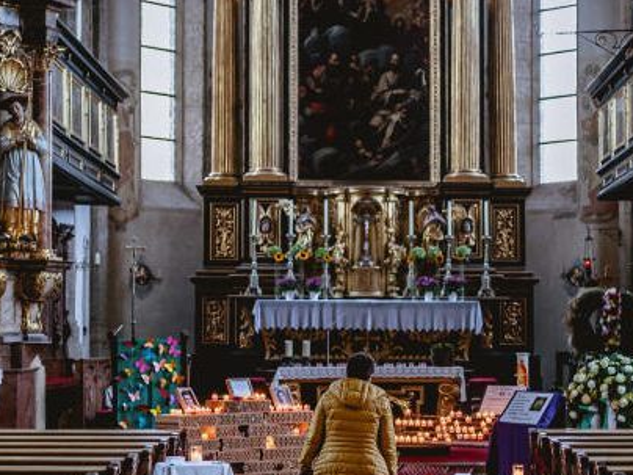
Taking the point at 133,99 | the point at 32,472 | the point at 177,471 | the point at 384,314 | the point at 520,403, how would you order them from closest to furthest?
the point at 32,472
the point at 177,471
the point at 520,403
the point at 384,314
the point at 133,99

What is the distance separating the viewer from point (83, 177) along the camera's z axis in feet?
69.8

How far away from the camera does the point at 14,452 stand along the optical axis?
947cm

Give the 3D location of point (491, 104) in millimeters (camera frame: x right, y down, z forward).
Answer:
(3049, -2324, 25293)

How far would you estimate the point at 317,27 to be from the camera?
1010 inches

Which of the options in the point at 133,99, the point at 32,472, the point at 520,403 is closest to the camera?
the point at 32,472

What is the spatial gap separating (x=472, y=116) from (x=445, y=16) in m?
1.89

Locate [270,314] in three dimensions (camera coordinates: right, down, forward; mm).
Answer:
(-716, 1191, 22506)

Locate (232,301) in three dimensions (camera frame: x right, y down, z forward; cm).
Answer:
(-139, 107, 2415)

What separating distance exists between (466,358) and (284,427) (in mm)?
9728

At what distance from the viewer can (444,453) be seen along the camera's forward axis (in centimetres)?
1674

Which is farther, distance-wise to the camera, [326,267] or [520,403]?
[326,267]

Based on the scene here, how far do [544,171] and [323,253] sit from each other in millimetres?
6375

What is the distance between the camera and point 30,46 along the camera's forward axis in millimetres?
18784

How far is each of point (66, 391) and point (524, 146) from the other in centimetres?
1178

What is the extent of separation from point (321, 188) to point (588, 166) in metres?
5.48

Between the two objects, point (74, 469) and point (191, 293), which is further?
point (191, 293)

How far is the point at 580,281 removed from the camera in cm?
2524

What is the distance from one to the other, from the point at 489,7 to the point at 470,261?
176 inches

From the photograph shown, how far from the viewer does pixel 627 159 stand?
2119 centimetres

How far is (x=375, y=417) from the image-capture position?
1047 centimetres

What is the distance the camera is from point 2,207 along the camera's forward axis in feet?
58.4
